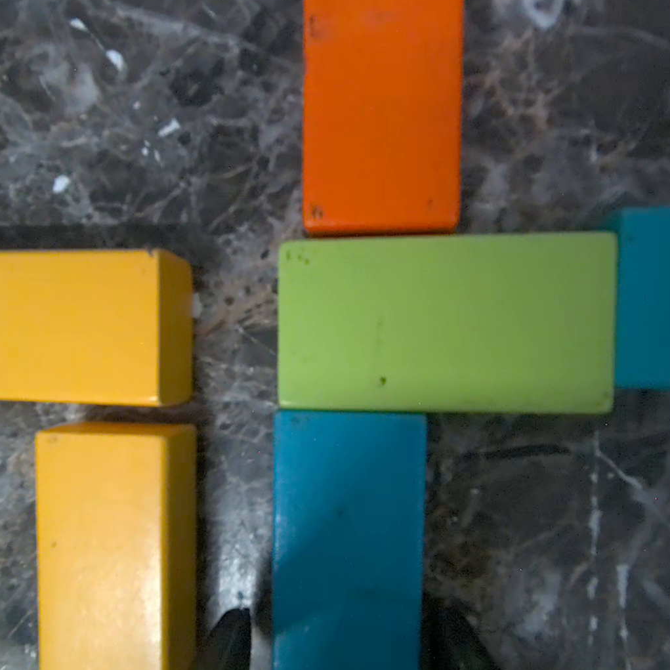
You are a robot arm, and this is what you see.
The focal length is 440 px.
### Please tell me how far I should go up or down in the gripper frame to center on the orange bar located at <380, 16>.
The up/down offset of the orange bar located at <380, 16> from the tool axis, in the gripper frame, is 10.6 cm up.

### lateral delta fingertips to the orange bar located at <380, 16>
Around 0.7 cm to the right.

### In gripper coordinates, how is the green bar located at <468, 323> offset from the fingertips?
The fingertips will meet the green bar located at <468, 323> after a gripper-frame move of 2.3 cm to the right, 6.0 cm up and 1.3 cm forward.

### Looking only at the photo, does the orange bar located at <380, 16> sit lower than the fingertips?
No.

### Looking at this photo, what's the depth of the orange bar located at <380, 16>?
8.0 cm.

